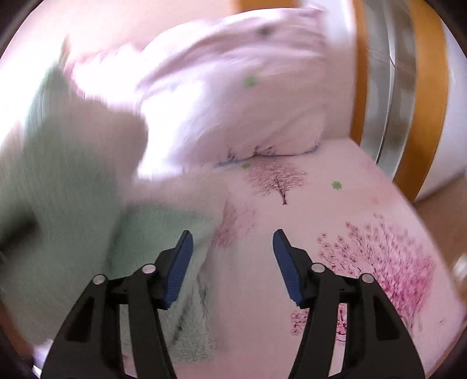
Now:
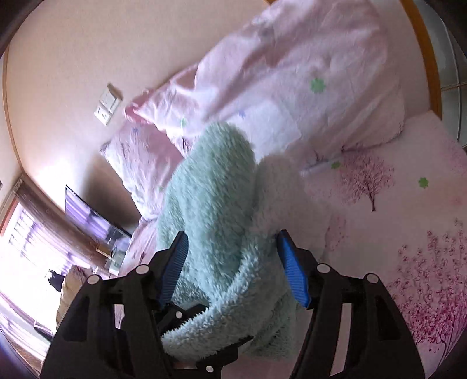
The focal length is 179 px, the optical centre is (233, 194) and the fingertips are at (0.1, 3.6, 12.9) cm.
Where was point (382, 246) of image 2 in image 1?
[296, 234]
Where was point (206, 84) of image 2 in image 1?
[153, 54]
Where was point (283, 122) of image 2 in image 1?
[208, 106]
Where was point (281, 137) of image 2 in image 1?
[201, 120]
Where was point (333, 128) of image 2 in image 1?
[252, 125]
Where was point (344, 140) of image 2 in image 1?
[260, 140]
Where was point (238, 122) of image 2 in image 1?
[167, 95]
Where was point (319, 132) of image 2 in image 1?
[238, 125]
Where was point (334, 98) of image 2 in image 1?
[261, 96]
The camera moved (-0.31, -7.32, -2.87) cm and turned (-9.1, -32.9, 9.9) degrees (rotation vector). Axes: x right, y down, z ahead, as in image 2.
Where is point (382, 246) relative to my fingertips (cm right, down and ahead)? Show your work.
In image 1: (296, 234)
Lens distortion: too large to triangulate
Depth ≈ 17.7 cm
Right of the camera ≈ 20.9 cm
Down from the camera ≈ 7.3 cm
Offset = (right, down, depth) − fingertips = (20.9, 7.3, 17.7) − (0.1, 3.6, 12.9) = (20.8, 3.7, 4.8) cm
Is that point where the fingertips would close? no
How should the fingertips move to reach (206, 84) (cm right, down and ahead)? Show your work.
In image 1: (153, 54)
Lens distortion: too large to triangulate
Depth ≈ 26.7 cm
Right of the camera ≈ -4.6 cm
Down from the camera ≈ -19.0 cm
Offset = (right, down, depth) − fingertips = (-4.6, -19.0, 26.7) − (0.1, 3.6, 12.9) = (-4.7, -22.6, 13.8) cm
Is that point where the fingertips would close? no
